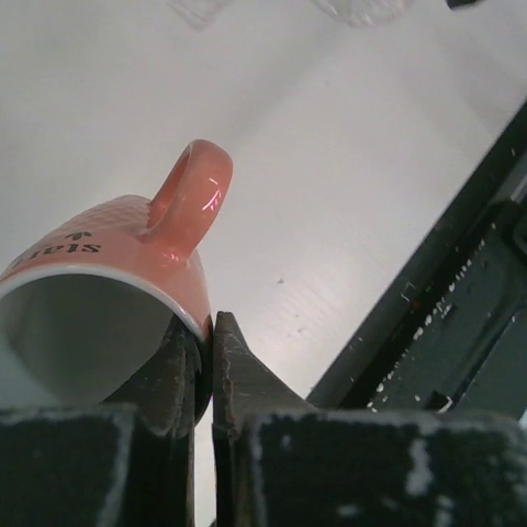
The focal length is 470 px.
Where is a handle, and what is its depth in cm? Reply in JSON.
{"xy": [184, 205], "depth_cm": 12.7}
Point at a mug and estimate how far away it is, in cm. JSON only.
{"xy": [81, 302], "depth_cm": 16.3}
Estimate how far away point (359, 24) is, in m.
0.36
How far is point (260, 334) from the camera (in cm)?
32.8
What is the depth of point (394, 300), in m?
0.36
